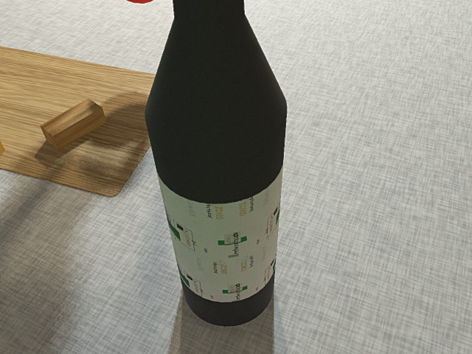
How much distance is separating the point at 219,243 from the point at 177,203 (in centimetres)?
3.7

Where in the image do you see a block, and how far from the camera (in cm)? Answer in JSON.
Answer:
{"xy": [73, 124], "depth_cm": 48.7}

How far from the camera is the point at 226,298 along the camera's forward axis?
31.7 cm

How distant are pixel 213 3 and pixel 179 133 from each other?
62mm

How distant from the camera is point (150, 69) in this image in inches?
23.42

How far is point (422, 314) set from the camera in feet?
1.16

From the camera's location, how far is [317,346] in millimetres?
338

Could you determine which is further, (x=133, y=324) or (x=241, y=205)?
(x=133, y=324)

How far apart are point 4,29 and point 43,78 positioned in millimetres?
165

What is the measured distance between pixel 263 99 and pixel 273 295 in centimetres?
20.4

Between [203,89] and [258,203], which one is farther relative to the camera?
[258,203]

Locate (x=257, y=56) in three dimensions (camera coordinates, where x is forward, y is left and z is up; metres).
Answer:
(0.209, -0.010, 0.056)

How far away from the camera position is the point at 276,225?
0.29m

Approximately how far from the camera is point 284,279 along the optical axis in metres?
0.38

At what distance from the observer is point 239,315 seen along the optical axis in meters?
0.34

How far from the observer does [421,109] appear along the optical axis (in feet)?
1.72

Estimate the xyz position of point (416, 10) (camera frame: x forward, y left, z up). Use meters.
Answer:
(0.687, -0.276, 0.255)
